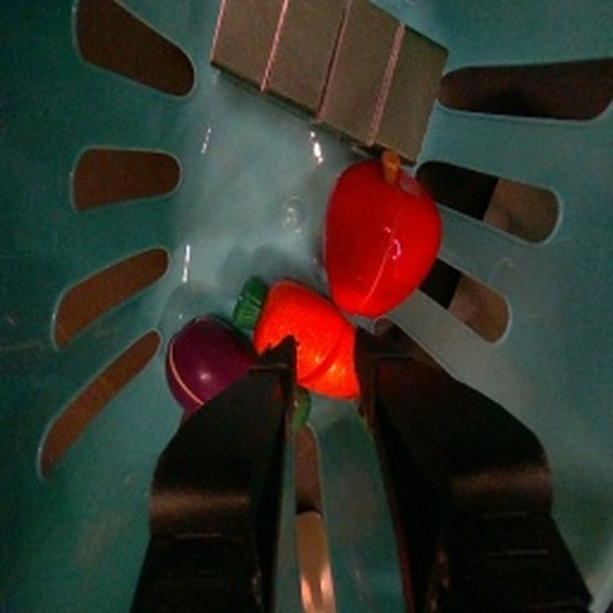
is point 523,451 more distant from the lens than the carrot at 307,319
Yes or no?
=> No
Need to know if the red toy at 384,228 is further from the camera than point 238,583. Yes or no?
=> Yes
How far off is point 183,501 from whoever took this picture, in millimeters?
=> 70 millimeters
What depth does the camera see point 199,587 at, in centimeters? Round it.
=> 6 centimeters
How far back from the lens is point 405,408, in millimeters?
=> 93 millimeters
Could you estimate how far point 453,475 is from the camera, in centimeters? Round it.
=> 7 centimeters
